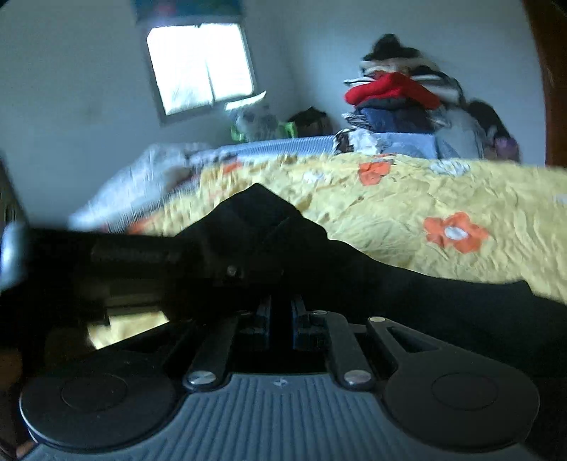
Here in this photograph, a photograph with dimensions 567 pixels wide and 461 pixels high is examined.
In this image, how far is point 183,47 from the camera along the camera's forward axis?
73.62 inches

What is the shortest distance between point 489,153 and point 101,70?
3.083 metres

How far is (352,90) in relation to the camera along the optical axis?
72.34 inches

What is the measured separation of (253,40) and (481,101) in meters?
2.309

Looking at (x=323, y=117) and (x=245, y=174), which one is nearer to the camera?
(x=245, y=174)

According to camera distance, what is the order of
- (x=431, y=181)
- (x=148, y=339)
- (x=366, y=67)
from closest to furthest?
(x=148, y=339) < (x=431, y=181) < (x=366, y=67)

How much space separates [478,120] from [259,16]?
2462 mm

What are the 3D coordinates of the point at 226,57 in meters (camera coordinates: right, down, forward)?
(-0.563, -1.804, 2.156)

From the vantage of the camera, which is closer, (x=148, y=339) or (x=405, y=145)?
(x=148, y=339)

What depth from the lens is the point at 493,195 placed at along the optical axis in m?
0.348

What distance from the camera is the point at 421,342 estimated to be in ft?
0.229

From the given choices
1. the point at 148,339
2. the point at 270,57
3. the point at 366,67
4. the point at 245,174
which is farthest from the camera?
the point at 270,57

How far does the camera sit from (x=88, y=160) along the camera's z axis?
1590mm

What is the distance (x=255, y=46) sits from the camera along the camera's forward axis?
2.292 meters

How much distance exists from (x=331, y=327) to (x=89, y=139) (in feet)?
7.412

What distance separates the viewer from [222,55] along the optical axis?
6.970 feet

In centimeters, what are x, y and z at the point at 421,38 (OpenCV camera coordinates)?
(119.6, -172.1, 156.3)

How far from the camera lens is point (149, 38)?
1635 mm

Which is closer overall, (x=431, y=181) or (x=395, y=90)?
(x=431, y=181)

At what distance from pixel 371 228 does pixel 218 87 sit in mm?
2435

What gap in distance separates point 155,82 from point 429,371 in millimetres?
2475

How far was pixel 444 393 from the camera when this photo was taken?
4.4 cm

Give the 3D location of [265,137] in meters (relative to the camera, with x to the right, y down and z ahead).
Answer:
(-0.151, -0.890, 2.218)
